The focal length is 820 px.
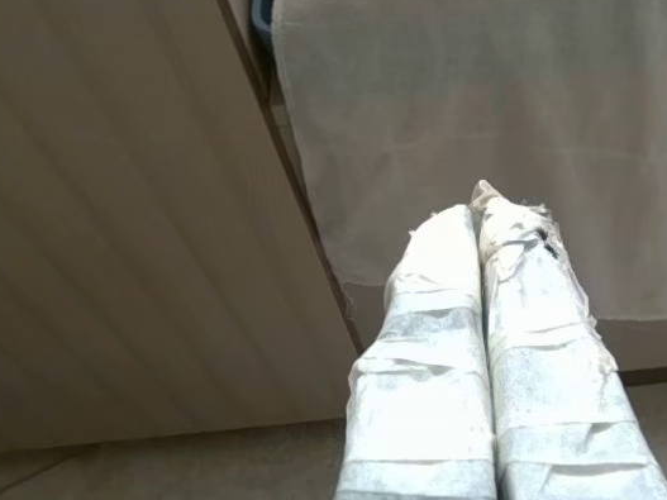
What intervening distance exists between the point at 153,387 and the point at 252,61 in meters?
0.35

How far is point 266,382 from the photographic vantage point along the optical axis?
0.67 m

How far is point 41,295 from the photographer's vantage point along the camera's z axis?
1.862 feet

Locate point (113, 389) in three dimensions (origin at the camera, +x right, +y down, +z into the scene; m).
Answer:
(-0.178, 0.114, 0.680)

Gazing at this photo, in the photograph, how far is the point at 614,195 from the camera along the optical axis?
45.8 cm

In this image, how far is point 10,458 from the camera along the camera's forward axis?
834 mm

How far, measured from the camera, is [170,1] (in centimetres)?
37.1

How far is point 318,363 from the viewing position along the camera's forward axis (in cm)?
64.1

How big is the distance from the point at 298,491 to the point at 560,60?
487mm

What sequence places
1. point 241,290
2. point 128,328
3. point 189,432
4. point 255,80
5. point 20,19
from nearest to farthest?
point 20,19
point 255,80
point 241,290
point 128,328
point 189,432

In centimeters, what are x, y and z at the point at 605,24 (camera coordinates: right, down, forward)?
(13.2, -10.9, 38.3)

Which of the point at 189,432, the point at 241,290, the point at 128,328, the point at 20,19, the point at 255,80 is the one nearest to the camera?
the point at 20,19

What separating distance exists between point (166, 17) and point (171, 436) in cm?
52.2

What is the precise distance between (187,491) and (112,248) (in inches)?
13.12

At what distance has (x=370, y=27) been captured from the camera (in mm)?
401

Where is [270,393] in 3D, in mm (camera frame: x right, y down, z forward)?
(-51, 120, 683)

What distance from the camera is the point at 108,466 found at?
80.1 centimetres

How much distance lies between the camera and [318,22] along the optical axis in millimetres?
403

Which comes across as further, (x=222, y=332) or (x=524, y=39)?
(x=222, y=332)

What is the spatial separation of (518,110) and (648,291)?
17.2 centimetres

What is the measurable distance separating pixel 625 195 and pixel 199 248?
0.862 feet

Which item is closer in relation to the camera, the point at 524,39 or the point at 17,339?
the point at 524,39

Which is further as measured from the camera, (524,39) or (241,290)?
(241,290)
